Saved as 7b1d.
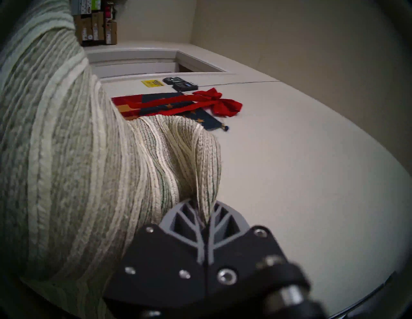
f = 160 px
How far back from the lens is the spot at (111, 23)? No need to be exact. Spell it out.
one hundred thirty-three centimetres
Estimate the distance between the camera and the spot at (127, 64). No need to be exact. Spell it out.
one hundred forty-three centimetres
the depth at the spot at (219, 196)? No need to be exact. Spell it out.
thirty-nine centimetres
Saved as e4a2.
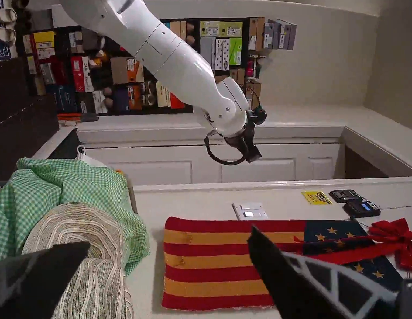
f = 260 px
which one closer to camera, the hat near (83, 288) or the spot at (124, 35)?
the hat near (83, 288)
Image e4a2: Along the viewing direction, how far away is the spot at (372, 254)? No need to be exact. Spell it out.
eighty-one centimetres
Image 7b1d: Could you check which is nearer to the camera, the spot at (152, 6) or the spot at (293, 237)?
the spot at (293, 237)
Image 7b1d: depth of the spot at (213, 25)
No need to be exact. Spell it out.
one hundred ninety-three centimetres
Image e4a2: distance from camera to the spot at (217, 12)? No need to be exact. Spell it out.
two hundred eight centimetres
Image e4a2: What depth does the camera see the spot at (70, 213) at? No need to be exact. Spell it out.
thirty-seven centimetres
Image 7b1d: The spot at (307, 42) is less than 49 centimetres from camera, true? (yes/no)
no
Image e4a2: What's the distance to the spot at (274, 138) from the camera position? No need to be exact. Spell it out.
two hundred three centimetres
